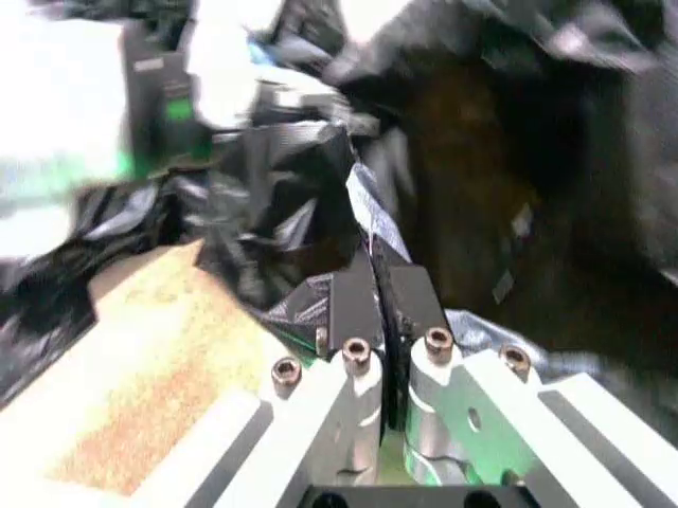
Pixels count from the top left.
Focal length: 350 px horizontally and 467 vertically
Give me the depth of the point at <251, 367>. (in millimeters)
592 millimetres
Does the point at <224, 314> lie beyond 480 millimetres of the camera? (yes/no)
yes
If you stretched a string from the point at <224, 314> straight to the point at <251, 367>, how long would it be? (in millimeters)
104 millimetres
